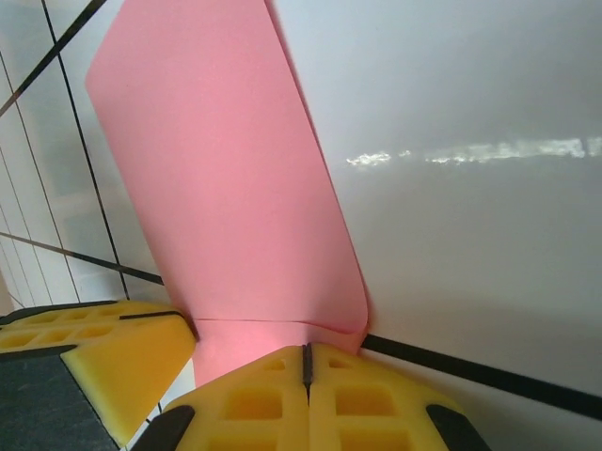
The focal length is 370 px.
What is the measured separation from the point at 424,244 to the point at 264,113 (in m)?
0.045

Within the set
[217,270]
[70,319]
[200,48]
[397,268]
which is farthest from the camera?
[70,319]

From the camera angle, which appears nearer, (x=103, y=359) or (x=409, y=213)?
(x=409, y=213)

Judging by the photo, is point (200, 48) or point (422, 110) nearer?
point (422, 110)

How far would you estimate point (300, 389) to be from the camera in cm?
6.9

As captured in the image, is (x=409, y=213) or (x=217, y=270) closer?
(x=409, y=213)

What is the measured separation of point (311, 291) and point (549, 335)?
4.8cm

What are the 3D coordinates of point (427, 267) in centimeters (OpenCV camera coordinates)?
(2.3, 0.7, 6.6)

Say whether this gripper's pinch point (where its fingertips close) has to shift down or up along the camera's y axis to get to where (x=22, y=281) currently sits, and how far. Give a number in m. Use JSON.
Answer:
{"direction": "down", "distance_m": 0.026}

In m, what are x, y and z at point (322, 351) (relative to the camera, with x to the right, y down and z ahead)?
(0.005, 0.028, 0.085)

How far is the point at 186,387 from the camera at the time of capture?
0.163 metres

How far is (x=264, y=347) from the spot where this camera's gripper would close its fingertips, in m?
0.021

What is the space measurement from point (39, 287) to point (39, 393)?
30.2 cm

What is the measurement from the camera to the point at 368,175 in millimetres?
70

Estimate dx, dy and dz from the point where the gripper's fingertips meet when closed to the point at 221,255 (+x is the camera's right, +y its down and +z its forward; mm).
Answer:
(-26, -27, 19)

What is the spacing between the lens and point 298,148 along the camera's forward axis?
0.260ft

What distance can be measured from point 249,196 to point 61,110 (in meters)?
0.137

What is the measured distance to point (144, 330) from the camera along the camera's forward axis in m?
0.124

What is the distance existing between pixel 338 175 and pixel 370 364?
0.040 meters

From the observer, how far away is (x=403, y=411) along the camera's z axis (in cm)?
6.2

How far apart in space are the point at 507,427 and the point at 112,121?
5.94 inches

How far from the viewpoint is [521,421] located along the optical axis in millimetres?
62

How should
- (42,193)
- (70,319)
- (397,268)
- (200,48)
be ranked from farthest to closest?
(42,193) > (70,319) > (200,48) > (397,268)

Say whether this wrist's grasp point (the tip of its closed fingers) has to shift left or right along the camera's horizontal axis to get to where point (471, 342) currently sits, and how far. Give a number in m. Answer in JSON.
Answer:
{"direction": "right", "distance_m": 0.028}

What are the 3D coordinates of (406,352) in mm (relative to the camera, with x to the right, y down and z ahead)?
(21, 25, 75)

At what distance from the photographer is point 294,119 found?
7.8 centimetres

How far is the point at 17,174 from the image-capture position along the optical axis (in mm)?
281
